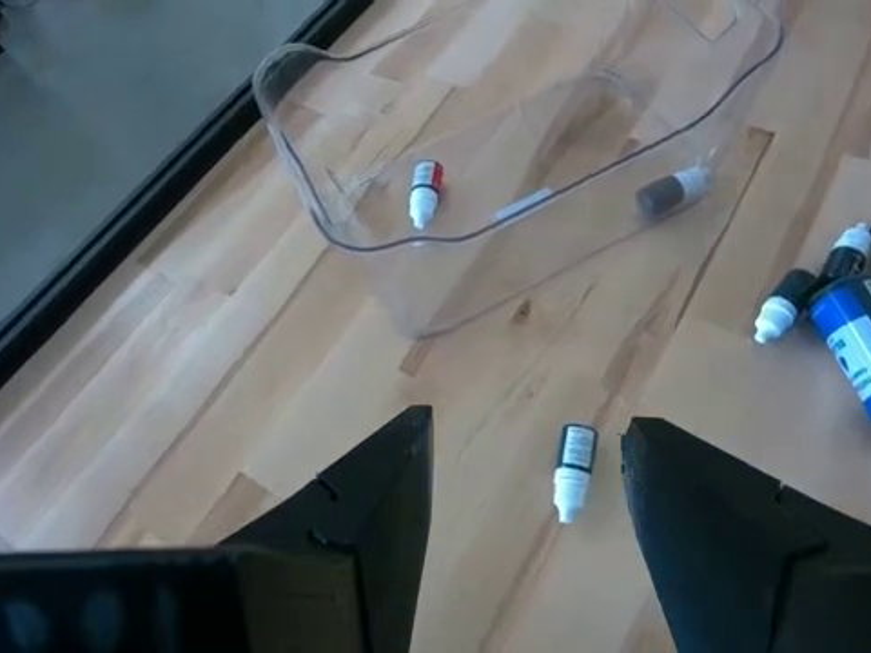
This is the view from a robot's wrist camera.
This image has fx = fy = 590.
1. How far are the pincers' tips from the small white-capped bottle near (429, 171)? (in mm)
315 millimeters
